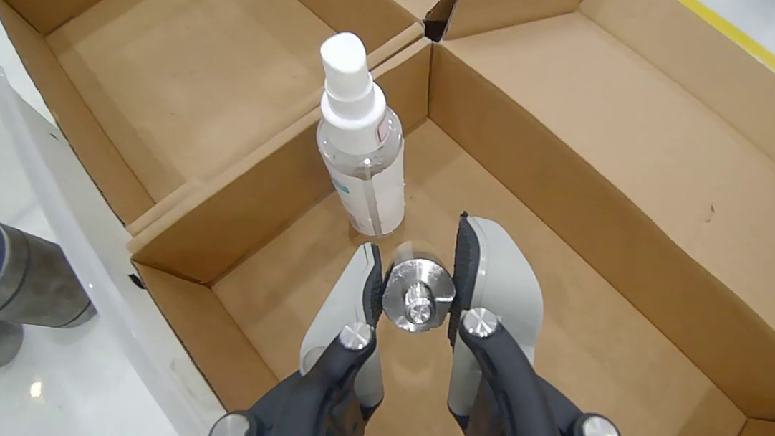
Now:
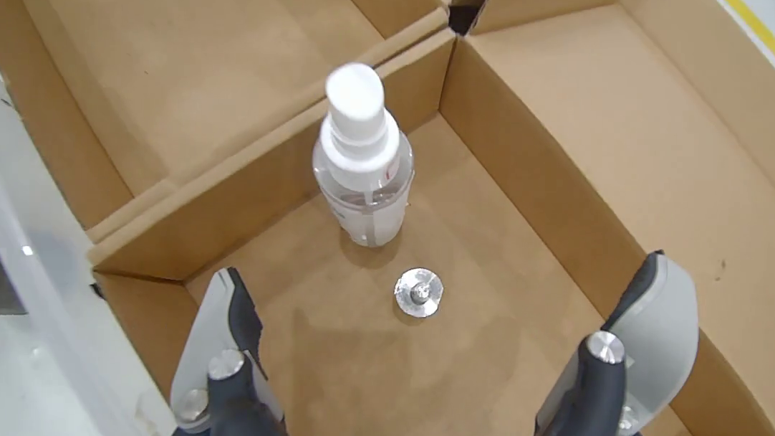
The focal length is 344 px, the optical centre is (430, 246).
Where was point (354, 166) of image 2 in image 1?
[348, 124]
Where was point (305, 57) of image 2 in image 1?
[308, 86]
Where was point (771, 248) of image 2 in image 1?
[761, 197]
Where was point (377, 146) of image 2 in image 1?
[366, 104]
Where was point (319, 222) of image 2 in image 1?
[329, 221]
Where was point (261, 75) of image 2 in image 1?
[271, 105]
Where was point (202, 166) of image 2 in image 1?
[224, 165]
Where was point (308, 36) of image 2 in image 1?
[309, 70]
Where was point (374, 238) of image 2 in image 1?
[378, 221]
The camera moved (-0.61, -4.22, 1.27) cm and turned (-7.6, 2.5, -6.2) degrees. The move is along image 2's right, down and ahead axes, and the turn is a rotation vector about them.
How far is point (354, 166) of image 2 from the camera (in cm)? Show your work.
Match in image 1: (348, 124)
Lens distortion: small
With the camera's turn undone = (348, 124) rotated by (7.6, -2.5, 6.2) degrees = (344, 58)
Disparity in y = 58 - 166 = -108 px
Pixels from centre = 58 - 246 = -188 px
Depth = (focal length * move down - pixels from centre * move ahead) / disparity = (344 * (-4.22) - (-188) * 1.27) / (-108) = (-1451.68 - (-238.76)) / (-108) = -1212.92 / (-108) = 11.2 cm
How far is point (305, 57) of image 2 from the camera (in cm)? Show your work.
Match in image 1: (308, 86)
Lens distortion: small
With the camera's turn undone = (308, 86) rotated by (7.6, -2.5, 6.2) degrees = (303, 8)
Disparity in y = 8 - 57 = -49 px
Pixels from centre = 8 - 246 = -238 px
Depth = (focal length * move down - pixels from centre * move ahead) / disparity = (344 * (-4.22) - (-238) * 1.27) / (-49) = (-1451.68 - (-302.26)) / (-49) = -1149.42 / (-49) = 23.5 cm
